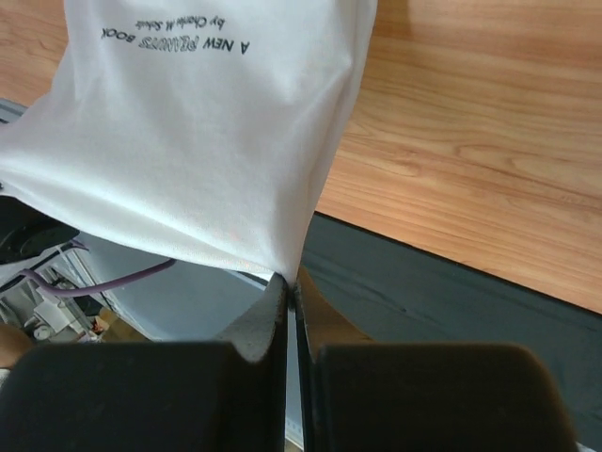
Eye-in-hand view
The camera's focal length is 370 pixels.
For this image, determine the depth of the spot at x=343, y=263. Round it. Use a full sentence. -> The spot at x=343, y=263 sits 29 centimetres from the camera.
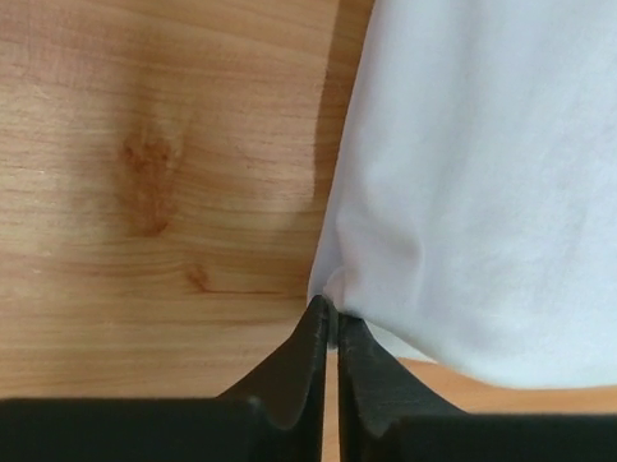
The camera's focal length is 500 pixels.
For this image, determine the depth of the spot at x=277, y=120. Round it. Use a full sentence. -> The spot at x=277, y=120 sits 13 centimetres from the camera.
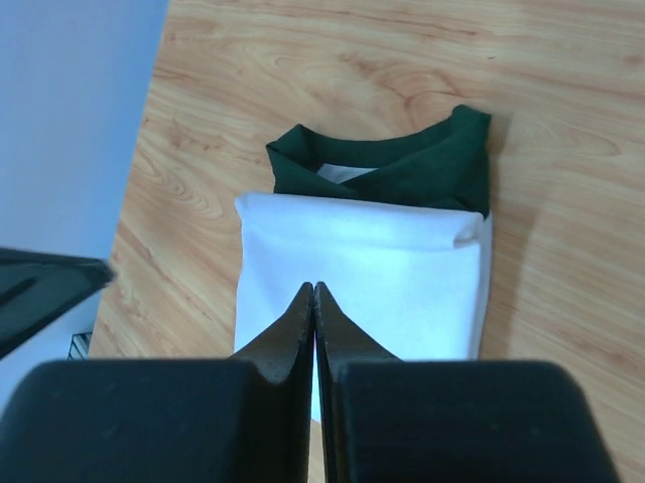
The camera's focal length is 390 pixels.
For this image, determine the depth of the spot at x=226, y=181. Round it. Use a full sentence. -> The spot at x=226, y=181 sits 46 centimetres from the camera.
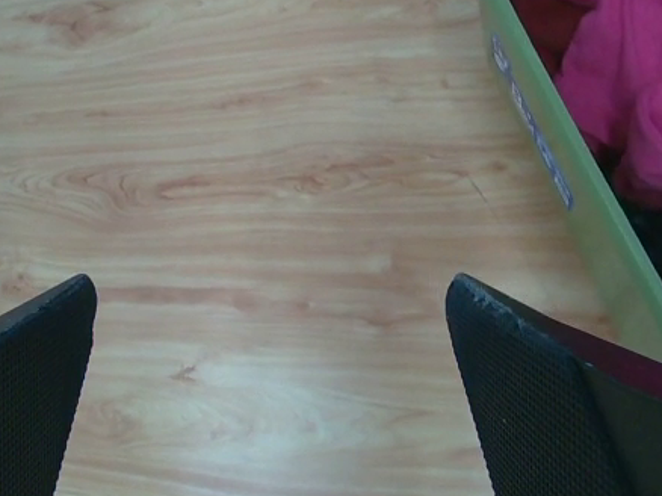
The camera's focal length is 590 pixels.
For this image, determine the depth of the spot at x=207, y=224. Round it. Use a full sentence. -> The spot at x=207, y=224 sits 49 centimetres from the camera.
